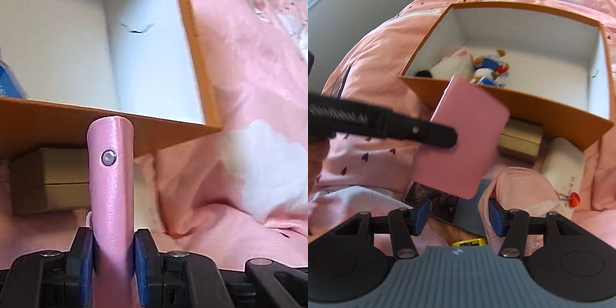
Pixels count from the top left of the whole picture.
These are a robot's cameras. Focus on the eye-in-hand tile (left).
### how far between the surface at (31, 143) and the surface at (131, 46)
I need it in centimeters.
18.8 centimeters

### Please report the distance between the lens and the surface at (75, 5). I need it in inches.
15.2 inches

